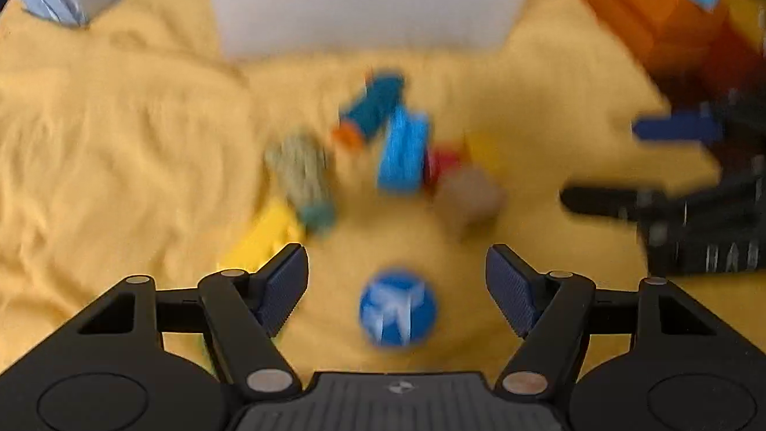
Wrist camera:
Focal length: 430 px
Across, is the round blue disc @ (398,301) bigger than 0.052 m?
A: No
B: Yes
A: No
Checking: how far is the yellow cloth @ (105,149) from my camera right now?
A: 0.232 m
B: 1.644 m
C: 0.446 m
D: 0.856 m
A: 0.232 m
